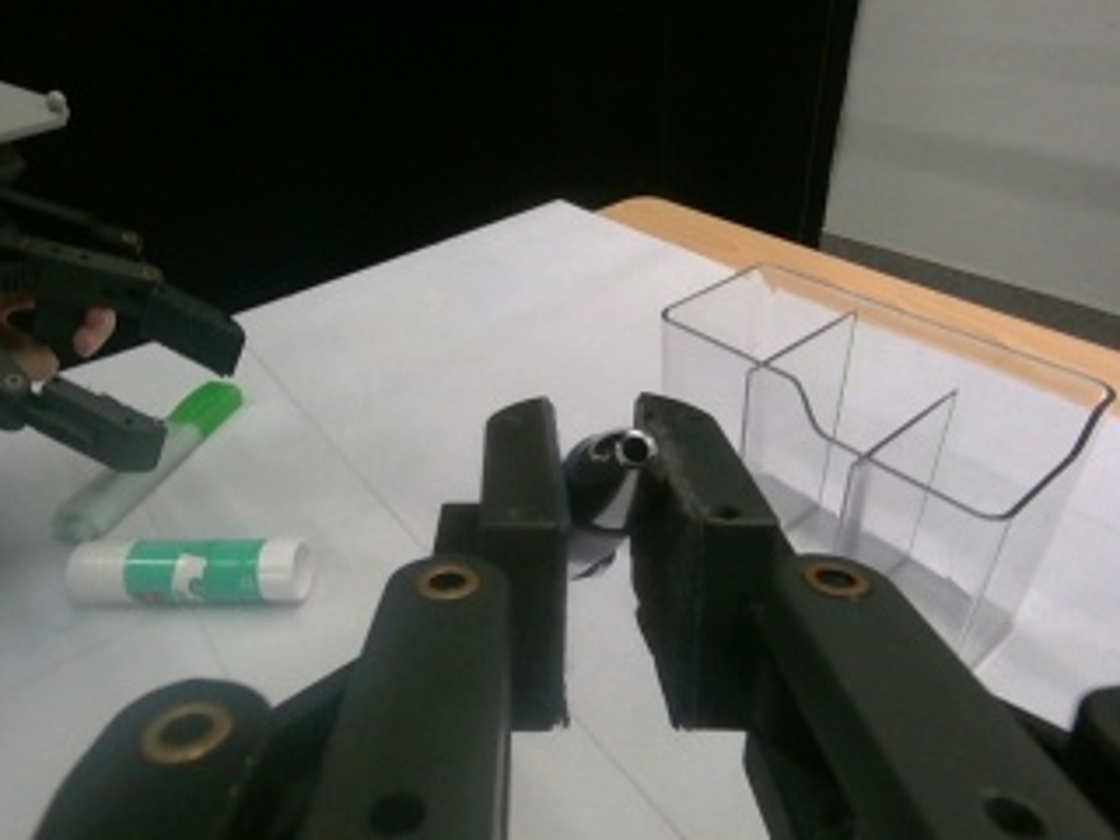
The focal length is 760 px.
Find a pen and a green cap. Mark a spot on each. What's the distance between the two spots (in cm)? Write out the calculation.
Pen: pixel (113, 495), depth: about 36.3 cm
Green cap: pixel (215, 397), depth: about 42.2 cm
Difference in the image plane: about 5.5 cm
Depth difference = 42.2 - 36.3 = 5.9 cm
Distance = sqrt(difference in the image plane^2 + depth difference^2) = sqrt(5.5^2 + 5.9^2) = 8.1 cm
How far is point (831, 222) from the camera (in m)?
1.881
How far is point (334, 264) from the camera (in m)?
1.116
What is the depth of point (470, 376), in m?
0.440
